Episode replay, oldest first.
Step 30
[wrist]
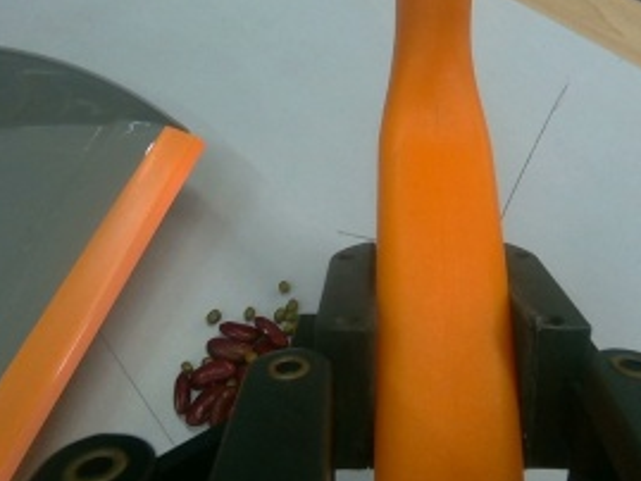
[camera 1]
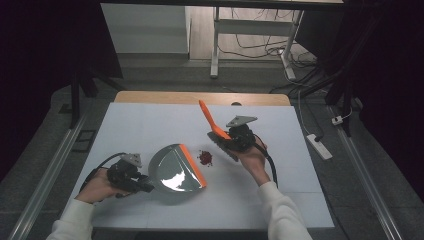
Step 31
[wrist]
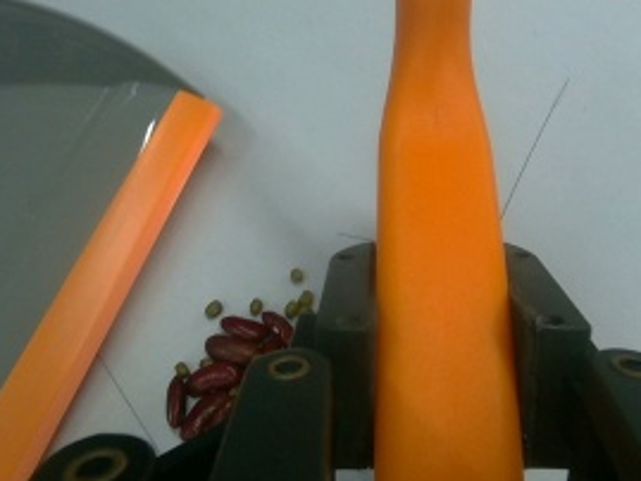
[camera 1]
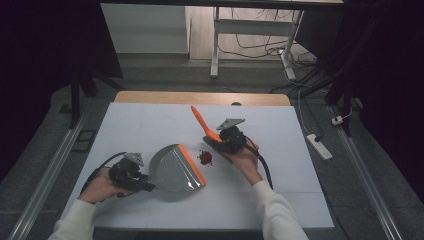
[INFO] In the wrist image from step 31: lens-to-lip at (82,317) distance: 0.165 m
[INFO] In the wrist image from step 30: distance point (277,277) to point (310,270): 0.014 m
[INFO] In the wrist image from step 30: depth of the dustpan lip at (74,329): 0.174 m
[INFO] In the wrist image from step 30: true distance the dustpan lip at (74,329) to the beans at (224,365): 0.049 m
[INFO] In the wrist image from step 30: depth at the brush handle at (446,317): 0.083 m
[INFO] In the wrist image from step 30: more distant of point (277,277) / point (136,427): Point (277,277)
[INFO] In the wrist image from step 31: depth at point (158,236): 0.191 m
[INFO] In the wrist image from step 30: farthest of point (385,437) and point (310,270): Point (310,270)
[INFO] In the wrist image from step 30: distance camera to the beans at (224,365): 0.189 m
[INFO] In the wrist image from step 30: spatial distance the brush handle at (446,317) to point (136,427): 0.140 m
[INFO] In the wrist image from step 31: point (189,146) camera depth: 0.194 m
